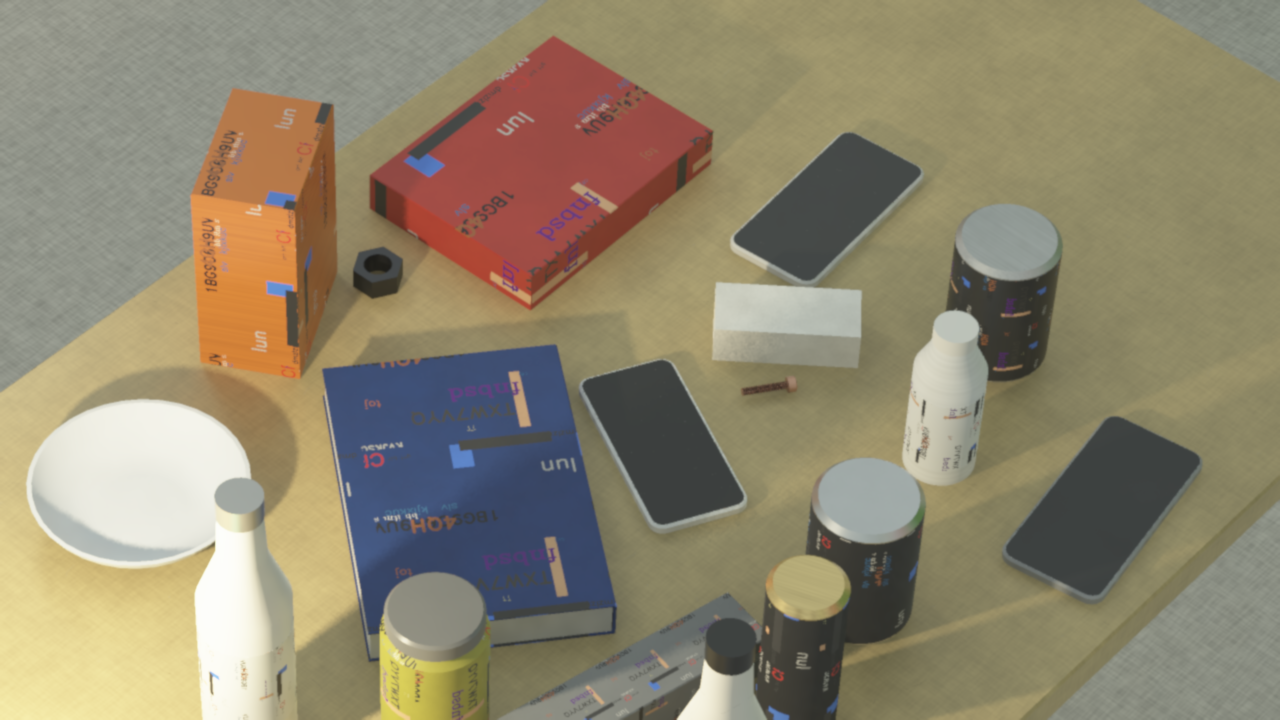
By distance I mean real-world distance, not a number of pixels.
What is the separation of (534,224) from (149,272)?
108.1cm

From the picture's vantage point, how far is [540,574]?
2696 mm

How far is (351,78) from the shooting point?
13.505 feet

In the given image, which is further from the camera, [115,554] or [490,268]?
[490,268]

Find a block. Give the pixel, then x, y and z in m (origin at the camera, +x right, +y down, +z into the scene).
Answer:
[787, 325], at (0.103, -0.024, 2.858)

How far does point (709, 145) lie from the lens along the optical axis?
2993 millimetres

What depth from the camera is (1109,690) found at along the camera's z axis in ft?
11.837

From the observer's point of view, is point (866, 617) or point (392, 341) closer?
point (866, 617)

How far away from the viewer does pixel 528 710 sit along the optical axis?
2.605m

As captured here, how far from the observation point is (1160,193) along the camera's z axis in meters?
3.008

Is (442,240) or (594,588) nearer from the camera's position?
(594,588)

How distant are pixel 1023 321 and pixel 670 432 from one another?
25.5cm

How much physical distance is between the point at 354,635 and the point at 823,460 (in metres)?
0.354

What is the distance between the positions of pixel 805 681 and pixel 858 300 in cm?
38.1

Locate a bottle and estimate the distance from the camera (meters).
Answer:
(946, 402), 2.742 meters

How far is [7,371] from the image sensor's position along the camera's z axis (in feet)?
12.540

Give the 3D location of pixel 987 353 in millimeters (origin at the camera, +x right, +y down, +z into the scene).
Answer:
(241, -5, 2845)

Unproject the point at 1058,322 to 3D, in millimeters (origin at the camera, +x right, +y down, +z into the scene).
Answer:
(297, -27, 2913)

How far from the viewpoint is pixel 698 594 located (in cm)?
272.6
